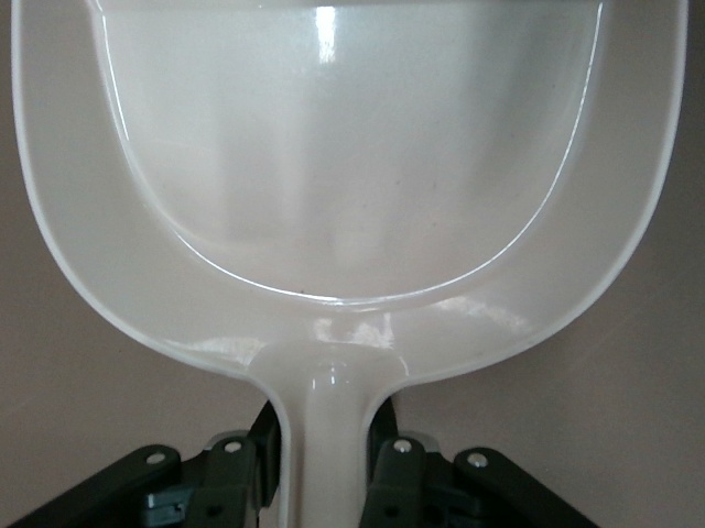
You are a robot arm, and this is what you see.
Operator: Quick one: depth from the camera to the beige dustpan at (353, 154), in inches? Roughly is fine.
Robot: 8 in
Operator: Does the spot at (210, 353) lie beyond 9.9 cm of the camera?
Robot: Yes
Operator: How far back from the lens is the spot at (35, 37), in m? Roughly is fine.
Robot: 0.16 m
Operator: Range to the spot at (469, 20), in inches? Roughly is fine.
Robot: 7 in
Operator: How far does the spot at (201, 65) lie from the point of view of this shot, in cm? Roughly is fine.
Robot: 19 cm
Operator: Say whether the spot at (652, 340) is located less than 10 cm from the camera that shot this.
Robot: No
